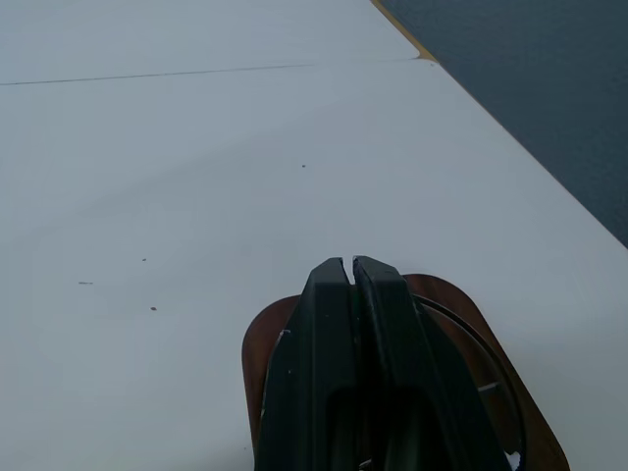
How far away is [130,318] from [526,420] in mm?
138

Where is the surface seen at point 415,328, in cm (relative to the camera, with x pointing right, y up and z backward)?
(1.8, -1.6, -6.7)

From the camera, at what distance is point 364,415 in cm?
6.3

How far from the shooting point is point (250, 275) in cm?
16.5

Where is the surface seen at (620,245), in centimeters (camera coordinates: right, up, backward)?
(16.2, -0.5, -19.8)

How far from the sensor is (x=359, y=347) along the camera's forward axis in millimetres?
65

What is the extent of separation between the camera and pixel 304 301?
0.076 m

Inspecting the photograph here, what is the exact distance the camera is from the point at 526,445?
10.4 centimetres

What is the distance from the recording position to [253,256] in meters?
0.172

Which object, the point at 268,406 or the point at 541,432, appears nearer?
the point at 268,406

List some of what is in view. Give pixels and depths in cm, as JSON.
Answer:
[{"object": "tray", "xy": [447, 305], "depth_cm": 13.9}]

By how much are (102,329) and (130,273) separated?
0.027 metres

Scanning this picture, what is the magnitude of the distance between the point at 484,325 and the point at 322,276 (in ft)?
0.273

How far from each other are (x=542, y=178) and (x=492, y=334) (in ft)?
0.482

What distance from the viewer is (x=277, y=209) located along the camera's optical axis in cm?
19.4

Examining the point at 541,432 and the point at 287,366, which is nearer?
the point at 287,366

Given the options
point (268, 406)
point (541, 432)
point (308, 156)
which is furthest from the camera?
point (308, 156)

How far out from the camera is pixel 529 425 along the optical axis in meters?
0.109
